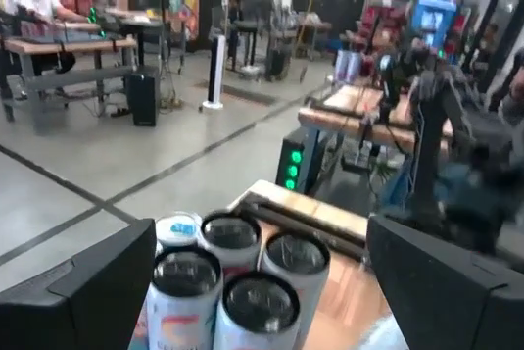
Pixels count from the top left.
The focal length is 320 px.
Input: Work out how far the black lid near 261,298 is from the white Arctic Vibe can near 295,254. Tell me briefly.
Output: That's roughly 2.3 inches.
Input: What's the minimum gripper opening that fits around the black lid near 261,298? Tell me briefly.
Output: About 2.0 inches, judging by the image.
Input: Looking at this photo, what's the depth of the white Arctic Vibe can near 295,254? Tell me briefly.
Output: Depth: 10.1 inches.
